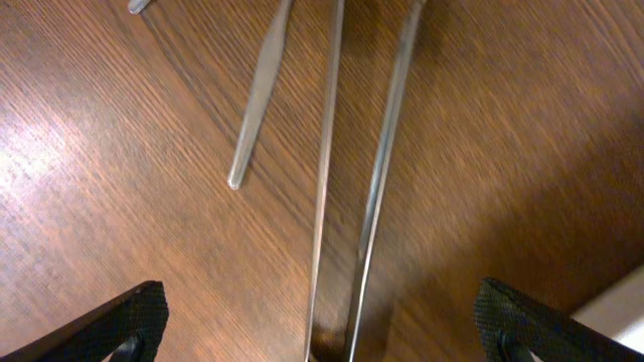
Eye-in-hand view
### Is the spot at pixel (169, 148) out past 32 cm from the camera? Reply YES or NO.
NO

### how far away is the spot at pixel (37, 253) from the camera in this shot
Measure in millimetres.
around 175 mm

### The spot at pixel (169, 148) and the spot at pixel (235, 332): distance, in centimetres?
around 10.3 cm

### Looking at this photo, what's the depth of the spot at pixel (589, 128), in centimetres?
around 15.8 cm

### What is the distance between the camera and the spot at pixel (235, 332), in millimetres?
around 174 mm

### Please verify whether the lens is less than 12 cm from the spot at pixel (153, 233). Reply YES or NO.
NO

